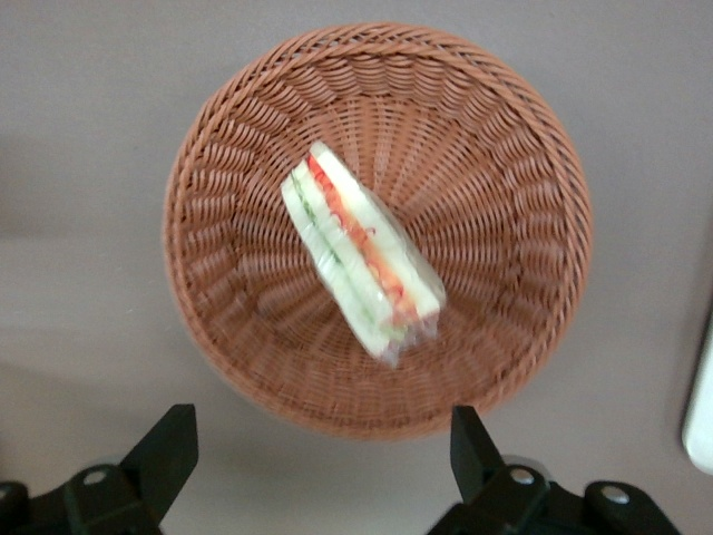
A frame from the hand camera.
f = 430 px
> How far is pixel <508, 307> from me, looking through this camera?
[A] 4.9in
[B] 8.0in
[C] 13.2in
C
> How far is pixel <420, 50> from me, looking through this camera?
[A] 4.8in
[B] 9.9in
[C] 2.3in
B
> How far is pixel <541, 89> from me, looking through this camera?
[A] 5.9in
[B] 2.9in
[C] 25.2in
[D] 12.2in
D
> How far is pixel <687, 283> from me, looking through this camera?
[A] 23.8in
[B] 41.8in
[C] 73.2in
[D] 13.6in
D
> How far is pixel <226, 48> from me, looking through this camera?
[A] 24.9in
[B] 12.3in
B
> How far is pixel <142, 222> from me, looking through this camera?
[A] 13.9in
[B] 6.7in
A
